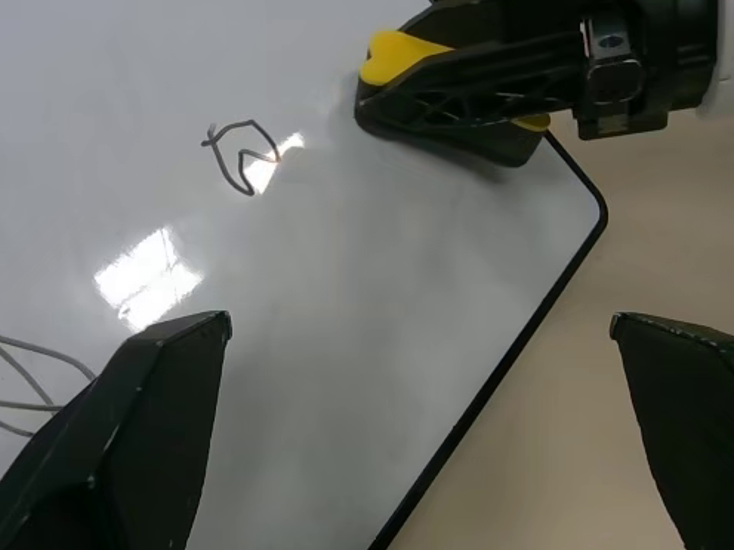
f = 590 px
From the camera, how far is the spot at pixel <33, 24> in mm? A rough figure will do. Format: JSON Answer: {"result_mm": 167}
What's the distance from my viewpoint to the spot at pixel <511, 259> in mm? A rough figure will do. Format: JSON Answer: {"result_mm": 227}
The spot at pixel <511, 259> to the spot at pixel <508, 311>, how far in mm? A rough figure will do. Format: JSON Answer: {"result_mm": 21}
Estimate the true distance between the spot at pixel <181, 352> and the spot at pixel <33, 24>. Measure in mm. A rough figure will do. Format: JSON Answer: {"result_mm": 138}
Would you say the spot at pixel <389, 51> lies more than 390 millimetres from where the camera is? Format: JSON Answer: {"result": false}
Which one is more distant from the lens: the spot at pixel <508, 311> or the spot at pixel <181, 352>? Format: JSON Answer: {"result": "spot at pixel <508, 311>"}
Is the separation between the spot at pixel <566, 266> and the camera under 150 millimetres? Format: JSON Answer: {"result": false}
